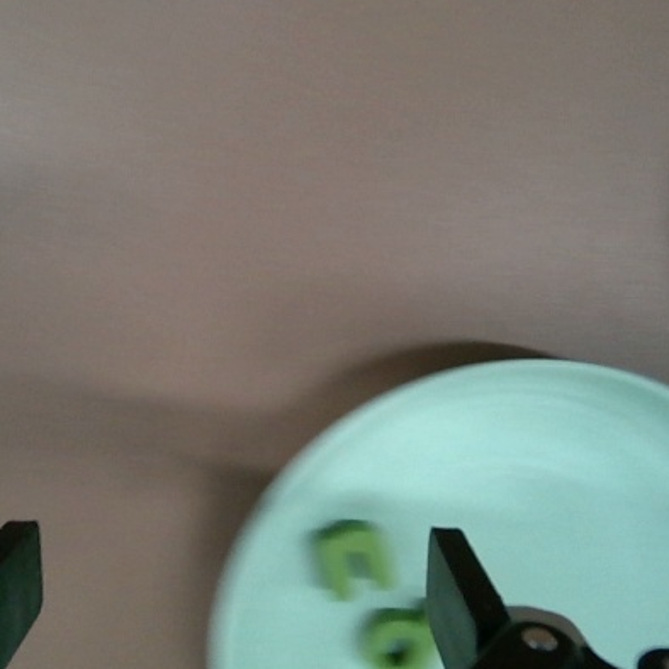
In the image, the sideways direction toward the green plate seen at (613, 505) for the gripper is right.
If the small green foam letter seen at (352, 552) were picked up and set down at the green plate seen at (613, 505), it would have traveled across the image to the right.
